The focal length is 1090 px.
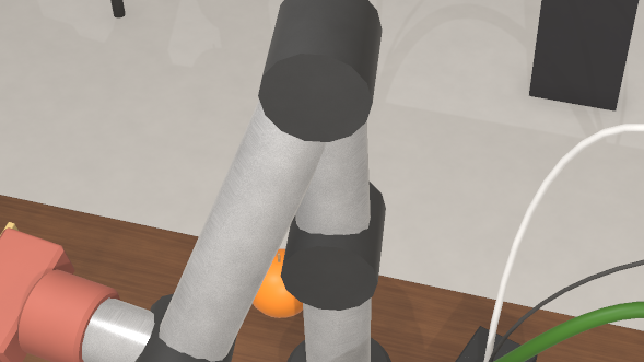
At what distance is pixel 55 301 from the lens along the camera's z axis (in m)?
0.808

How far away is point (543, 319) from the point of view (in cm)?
98.2

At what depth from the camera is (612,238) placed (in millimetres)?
2064

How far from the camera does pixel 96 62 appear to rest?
2508 millimetres

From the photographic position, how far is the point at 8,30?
8.556 ft

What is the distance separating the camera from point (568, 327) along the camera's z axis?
75.7 cm

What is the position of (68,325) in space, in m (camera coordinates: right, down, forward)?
(-0.184, 0.105, 0.800)

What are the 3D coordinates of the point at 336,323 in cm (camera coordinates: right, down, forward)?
(1.1, 10.8, 82.4)

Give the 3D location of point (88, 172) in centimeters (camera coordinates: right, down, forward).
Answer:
(-47.7, -1.8, 224.3)

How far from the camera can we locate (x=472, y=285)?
199.0 cm

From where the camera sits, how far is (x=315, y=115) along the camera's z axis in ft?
2.190

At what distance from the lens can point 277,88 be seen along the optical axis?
0.656 metres
